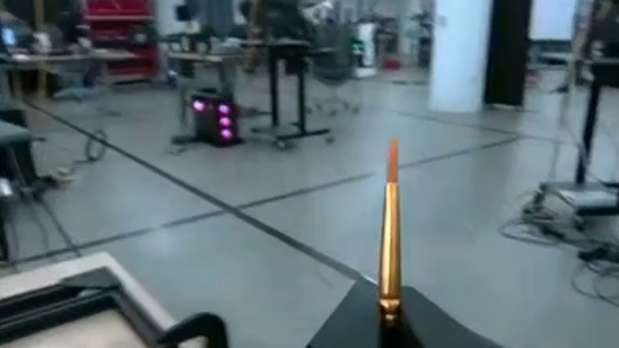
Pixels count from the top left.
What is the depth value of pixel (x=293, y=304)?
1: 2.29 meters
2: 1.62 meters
1
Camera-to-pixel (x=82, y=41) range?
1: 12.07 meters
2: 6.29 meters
2
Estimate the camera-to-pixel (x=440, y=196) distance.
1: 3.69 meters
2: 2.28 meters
1
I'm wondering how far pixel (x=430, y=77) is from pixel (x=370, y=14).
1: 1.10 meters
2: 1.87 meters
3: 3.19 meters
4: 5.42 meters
1
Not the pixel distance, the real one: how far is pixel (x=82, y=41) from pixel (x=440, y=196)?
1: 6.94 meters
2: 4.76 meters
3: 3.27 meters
2
